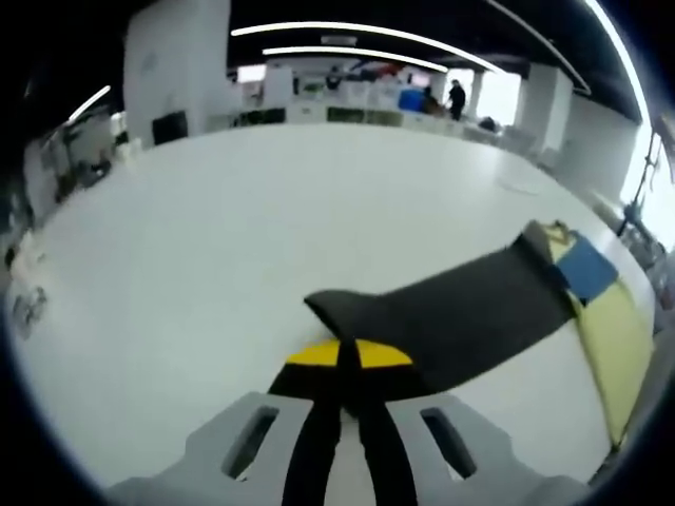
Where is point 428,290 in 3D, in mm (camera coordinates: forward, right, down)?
(191, 74, 39)

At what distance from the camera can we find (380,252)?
23.3 centimetres

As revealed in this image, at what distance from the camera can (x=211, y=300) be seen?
16.7 centimetres

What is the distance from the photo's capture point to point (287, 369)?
2.99 inches

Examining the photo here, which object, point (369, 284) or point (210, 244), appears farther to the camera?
point (210, 244)

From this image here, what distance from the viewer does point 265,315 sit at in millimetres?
165

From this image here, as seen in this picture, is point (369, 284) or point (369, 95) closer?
point (369, 284)

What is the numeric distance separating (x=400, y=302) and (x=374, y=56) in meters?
6.330

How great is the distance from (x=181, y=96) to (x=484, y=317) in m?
2.685

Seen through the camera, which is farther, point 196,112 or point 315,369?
point 196,112

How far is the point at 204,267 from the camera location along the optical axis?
0.642 ft

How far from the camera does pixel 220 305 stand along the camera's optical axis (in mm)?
165

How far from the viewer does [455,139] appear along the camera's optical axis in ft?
2.907

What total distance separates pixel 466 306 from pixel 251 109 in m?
2.346

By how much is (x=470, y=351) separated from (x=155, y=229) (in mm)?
398

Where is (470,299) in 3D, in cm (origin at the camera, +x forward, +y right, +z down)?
(17.9, 11.4, 4.8)

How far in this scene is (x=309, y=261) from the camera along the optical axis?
0.705ft
